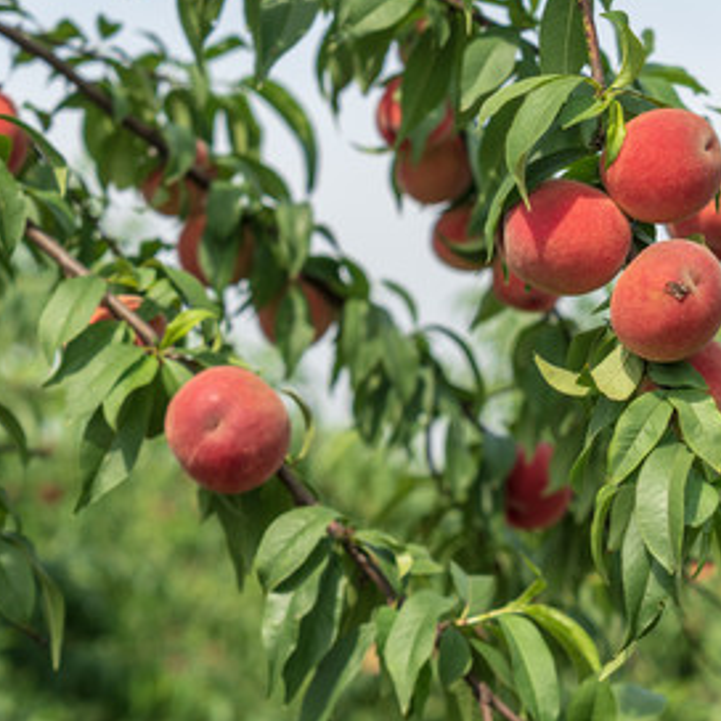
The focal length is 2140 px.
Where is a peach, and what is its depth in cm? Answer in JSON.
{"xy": [565, 237], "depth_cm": 107.4}
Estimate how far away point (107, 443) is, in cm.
123.0
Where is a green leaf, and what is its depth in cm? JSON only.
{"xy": [534, 671], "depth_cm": 115.4}
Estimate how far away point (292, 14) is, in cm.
131.0
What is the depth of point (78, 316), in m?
1.24
